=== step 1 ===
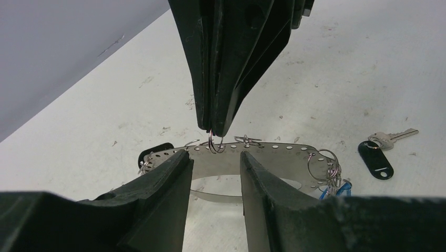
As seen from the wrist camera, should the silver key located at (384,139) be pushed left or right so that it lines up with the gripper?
left
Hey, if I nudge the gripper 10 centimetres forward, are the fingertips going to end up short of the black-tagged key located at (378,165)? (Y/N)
N
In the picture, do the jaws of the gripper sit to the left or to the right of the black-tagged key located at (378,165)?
left
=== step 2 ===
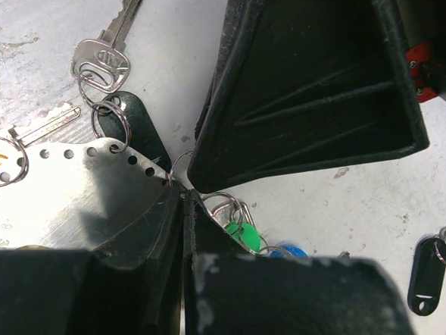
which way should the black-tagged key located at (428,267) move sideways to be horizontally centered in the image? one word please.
left
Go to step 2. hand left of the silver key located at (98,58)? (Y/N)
N
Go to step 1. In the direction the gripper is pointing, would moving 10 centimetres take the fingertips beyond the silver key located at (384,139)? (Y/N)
Y
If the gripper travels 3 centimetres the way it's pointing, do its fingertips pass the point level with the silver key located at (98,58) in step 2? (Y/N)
N
